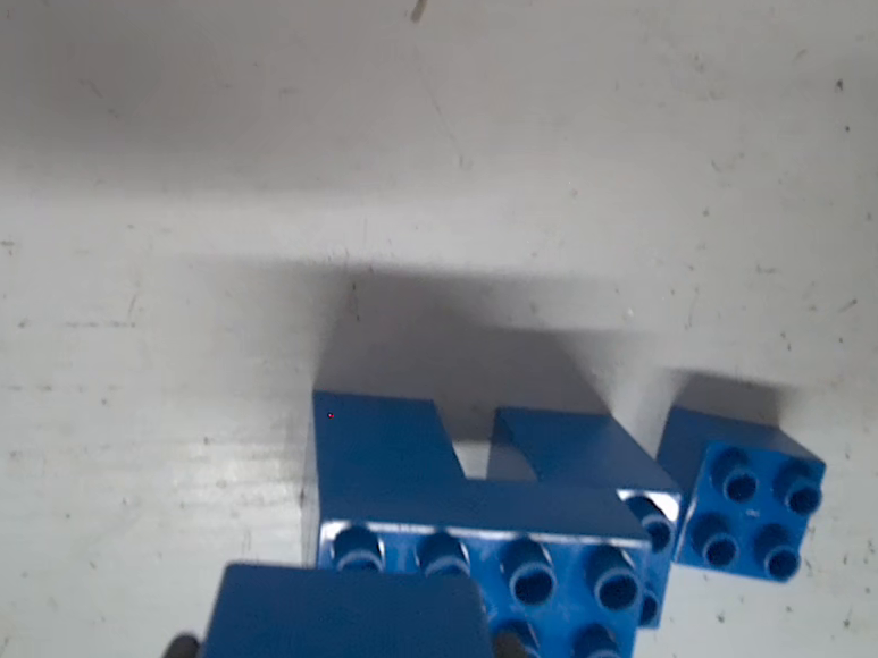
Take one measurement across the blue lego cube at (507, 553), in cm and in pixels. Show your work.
Real span: about 6.7 cm
Opposite edges: (314, 459), (639, 617)
Apparent span = sqrt((639 - 314)^2 + (617 - 459)^2) = 361 px
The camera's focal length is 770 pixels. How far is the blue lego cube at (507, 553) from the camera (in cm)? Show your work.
Depth = focal length * real span / apparent span = 770 * 6.7 / 361 = 14.3 cm
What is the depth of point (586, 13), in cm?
18.0
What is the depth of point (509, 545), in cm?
14.2
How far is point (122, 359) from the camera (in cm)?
18.9
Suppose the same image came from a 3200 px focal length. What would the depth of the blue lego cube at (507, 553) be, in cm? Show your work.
Depth = focal length * real span / apparent span = 3200 * 6.7 / 361 = 59.4 cm
